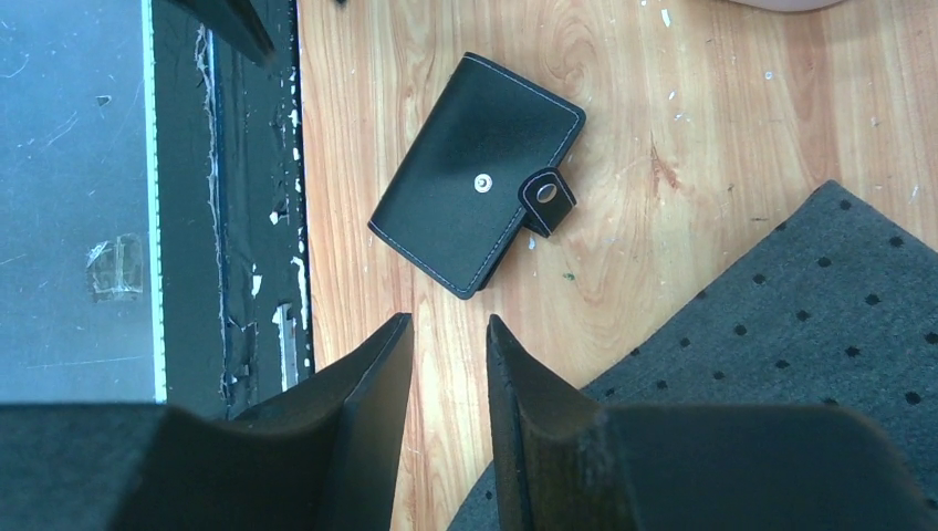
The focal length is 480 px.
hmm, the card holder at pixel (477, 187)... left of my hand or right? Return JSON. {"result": "right"}
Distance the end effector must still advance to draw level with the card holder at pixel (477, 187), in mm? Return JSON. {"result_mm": 95}
